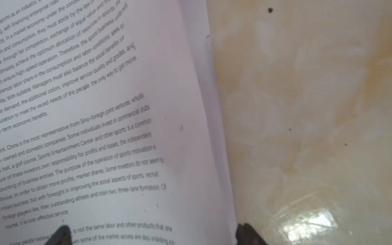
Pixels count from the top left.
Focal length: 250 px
**Judging from the image, how far is the surface at (67, 63) from the surface at (373, 200)? [cm]**
18.8 cm

**What's the z-distance of the surface at (212, 163) from the camera? [cm]**
15.1 cm

**Give an estimate of the distance between the surface at (334, 92) and the surface at (248, 50). [cm]**
4.8 cm

